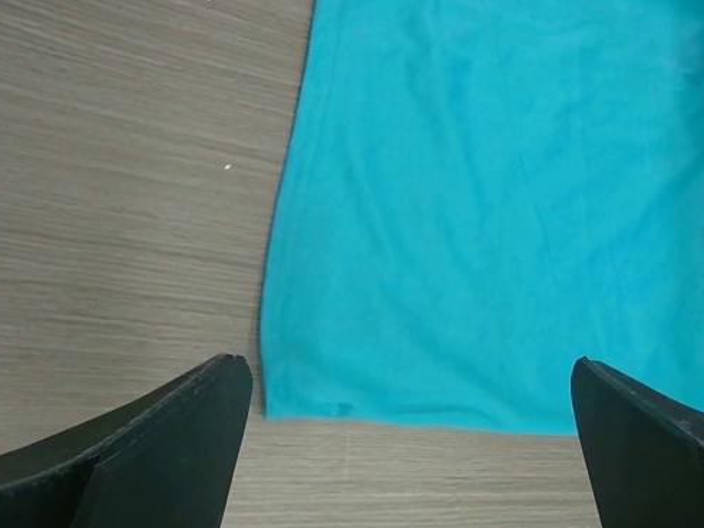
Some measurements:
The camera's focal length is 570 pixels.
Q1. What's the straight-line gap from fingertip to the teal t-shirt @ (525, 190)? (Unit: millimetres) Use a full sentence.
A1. From the fingertips, the distance to the teal t-shirt comes to 290 millimetres.

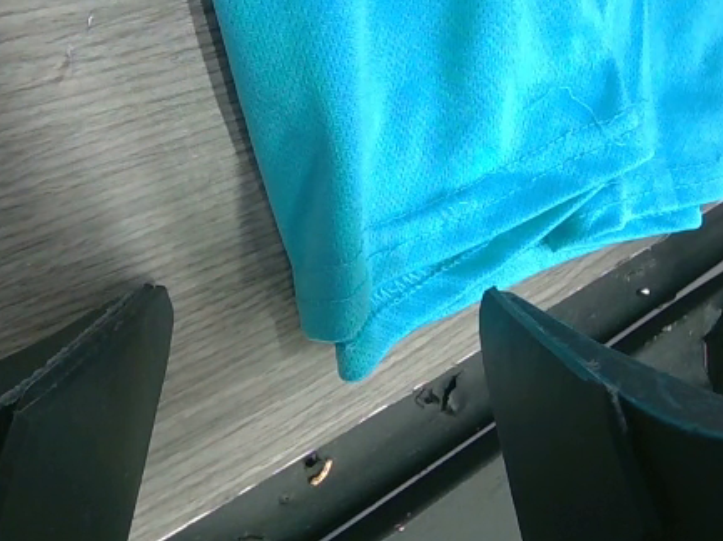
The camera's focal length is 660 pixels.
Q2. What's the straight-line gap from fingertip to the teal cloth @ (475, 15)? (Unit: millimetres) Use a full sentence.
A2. From the fingertips, the distance to the teal cloth comes to 88 millimetres.

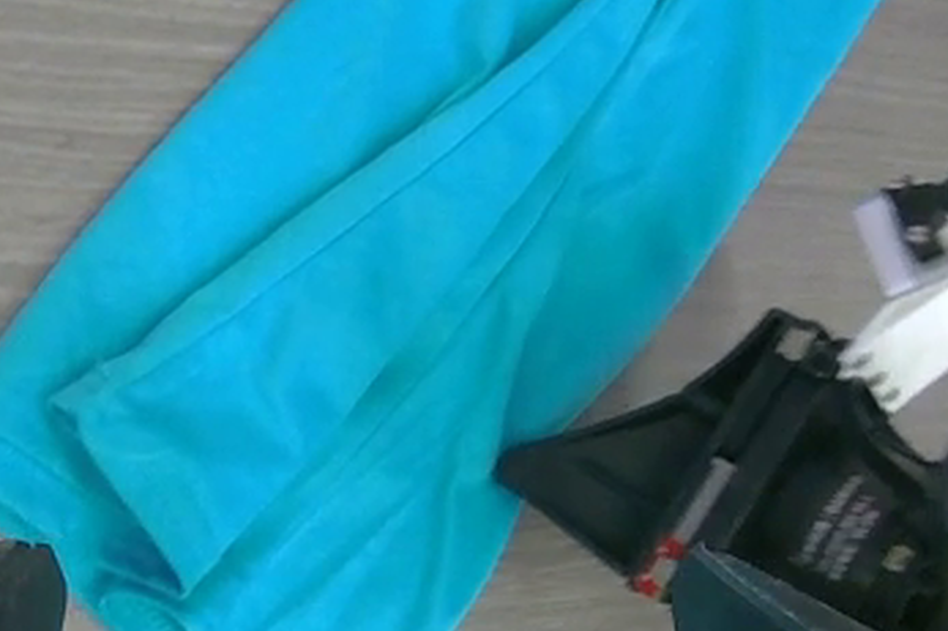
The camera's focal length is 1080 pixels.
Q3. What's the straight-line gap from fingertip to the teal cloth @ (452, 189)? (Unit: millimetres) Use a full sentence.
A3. From the fingertips, the distance to the teal cloth comes to 262 millimetres.

